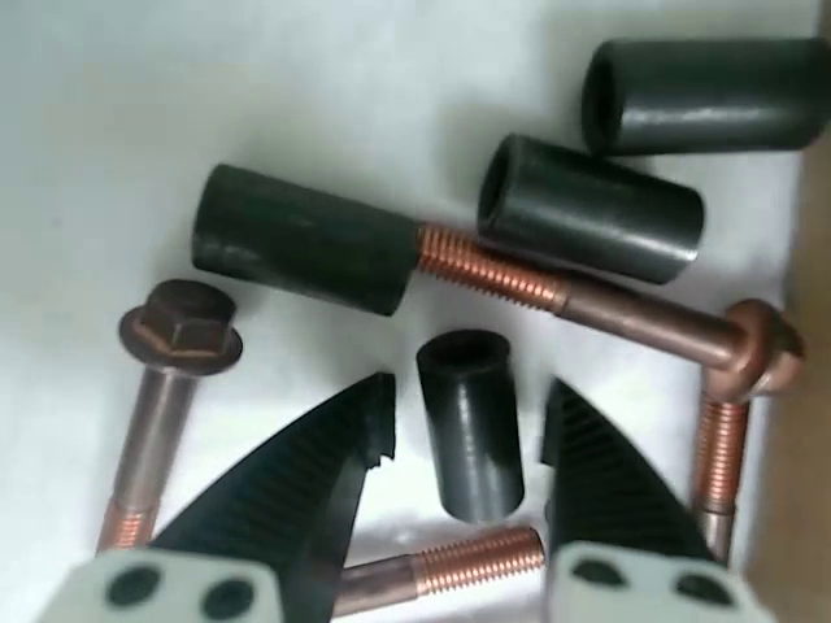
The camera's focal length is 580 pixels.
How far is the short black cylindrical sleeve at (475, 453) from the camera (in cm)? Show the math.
Physical span ≈ 3.7 cm
Edge pixels: (460, 329), (484, 521)
Span in pixels = √((484 - 460)² + (521 - 329)²) = 193 px
Depth = focal length × physical span / span in pixels = 580 × 3.7 / 193 = 11.1 cm
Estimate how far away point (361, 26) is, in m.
0.095
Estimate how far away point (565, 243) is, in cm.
9.5
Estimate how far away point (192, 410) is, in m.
0.117
